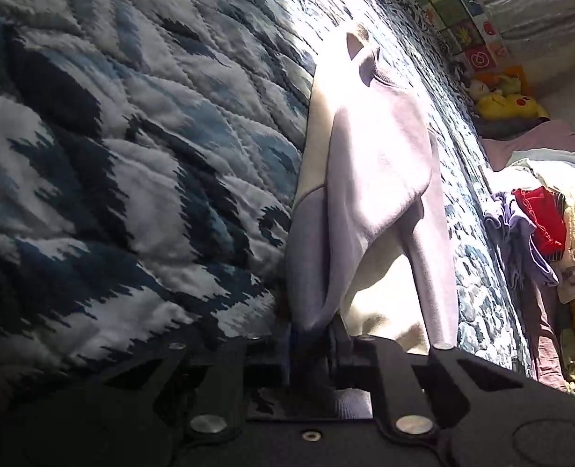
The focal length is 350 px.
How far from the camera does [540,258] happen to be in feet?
2.281

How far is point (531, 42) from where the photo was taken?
4.417ft

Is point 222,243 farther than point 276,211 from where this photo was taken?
No

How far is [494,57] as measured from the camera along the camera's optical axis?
4.957ft

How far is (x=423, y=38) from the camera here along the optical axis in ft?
4.536

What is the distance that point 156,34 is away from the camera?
5.86 inches

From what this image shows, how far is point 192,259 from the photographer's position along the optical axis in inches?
5.11

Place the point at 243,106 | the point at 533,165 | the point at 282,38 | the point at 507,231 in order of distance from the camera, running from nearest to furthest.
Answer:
the point at 243,106 < the point at 282,38 < the point at 507,231 < the point at 533,165

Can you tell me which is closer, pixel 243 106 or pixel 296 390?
pixel 296 390

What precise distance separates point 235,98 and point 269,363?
14.0cm

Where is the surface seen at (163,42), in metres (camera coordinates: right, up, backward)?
(-0.065, 0.097, -0.151)

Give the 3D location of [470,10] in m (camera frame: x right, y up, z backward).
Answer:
(0.919, 1.164, -1.347)

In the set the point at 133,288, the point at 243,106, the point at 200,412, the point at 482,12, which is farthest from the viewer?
the point at 482,12

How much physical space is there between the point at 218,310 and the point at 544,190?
39.52 inches

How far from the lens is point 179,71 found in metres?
0.155

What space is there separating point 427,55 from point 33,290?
5.090 ft

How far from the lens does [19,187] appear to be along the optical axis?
85 mm

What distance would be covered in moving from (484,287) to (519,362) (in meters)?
0.232

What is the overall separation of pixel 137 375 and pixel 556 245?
1.018 metres

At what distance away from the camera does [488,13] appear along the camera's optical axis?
4.319 ft

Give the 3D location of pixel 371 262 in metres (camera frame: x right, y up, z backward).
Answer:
(0.052, -0.018, -0.212)

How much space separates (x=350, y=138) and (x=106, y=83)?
0.145m

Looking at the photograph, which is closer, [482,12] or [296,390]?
[296,390]
